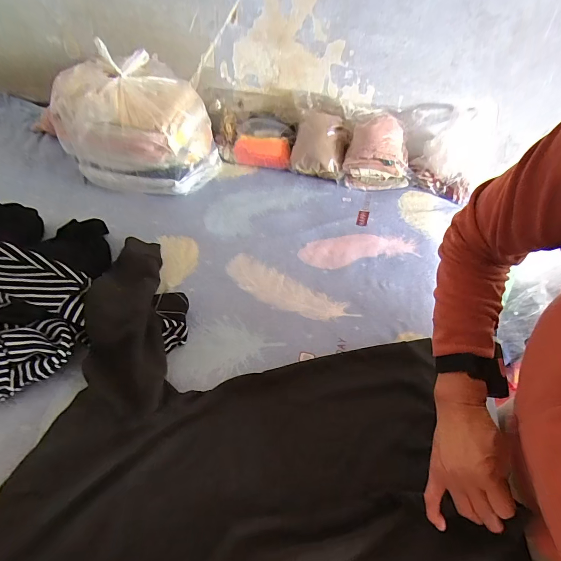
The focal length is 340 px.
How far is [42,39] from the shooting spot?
1.266m

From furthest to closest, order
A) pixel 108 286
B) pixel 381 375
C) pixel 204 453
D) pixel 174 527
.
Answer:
pixel 108 286, pixel 381 375, pixel 204 453, pixel 174 527

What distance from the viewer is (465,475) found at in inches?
13.20

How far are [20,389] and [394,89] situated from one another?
1.142 meters

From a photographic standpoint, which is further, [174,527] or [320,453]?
[320,453]

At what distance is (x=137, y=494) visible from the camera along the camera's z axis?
1.442 feet

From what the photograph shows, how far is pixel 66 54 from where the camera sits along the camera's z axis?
128.3cm

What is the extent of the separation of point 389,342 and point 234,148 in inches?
33.39

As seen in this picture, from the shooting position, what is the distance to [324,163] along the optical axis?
1.067 m

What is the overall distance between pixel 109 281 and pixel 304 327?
0.394 metres

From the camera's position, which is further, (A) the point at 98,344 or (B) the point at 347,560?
(A) the point at 98,344

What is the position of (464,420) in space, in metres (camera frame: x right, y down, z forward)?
(0.215, 0.164, 0.366)

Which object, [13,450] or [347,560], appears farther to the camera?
[13,450]

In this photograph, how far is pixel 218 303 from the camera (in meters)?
0.712

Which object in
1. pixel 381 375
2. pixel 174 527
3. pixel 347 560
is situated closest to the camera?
pixel 347 560

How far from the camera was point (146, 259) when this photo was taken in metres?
0.772

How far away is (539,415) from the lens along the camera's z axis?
0.261m

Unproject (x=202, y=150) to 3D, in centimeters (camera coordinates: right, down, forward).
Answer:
(-21.7, -37.1, 104.0)

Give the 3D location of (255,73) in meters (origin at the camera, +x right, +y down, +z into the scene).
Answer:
(-0.067, -0.634, 1.117)

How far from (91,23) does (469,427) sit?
141.0 cm

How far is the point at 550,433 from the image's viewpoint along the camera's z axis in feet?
0.804

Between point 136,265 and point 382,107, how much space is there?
841mm

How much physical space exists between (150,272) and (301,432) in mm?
463
